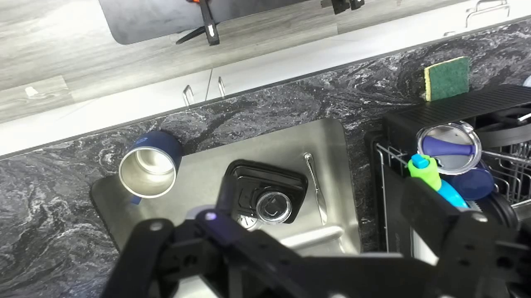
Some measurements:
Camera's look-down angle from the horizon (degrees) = 66
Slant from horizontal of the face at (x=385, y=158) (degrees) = 80
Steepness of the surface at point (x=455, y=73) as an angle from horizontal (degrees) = 3
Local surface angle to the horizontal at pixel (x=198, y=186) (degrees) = 3
